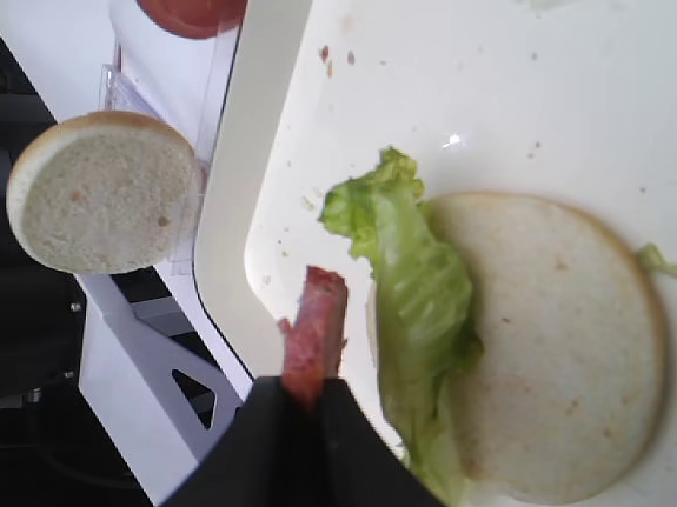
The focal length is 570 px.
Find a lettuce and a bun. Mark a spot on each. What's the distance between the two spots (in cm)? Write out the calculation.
Lettuce: pixel (415, 318), depth ~ 14.9 cm
Bun: pixel (552, 352), depth ~ 14.9 cm
Offset across the image ~ 3.6 cm
Depth offset = 14.9 - 14.9 = 0.0 cm
Distance = sqrt(offset across the image**2 + depth offset**2) = sqrt(3.6**2 + 0.0**2) = 3.6 cm
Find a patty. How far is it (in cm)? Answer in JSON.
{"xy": [314, 329], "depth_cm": 11.5}
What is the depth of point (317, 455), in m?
0.107
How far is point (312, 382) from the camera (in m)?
0.111
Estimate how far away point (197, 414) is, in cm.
47.5
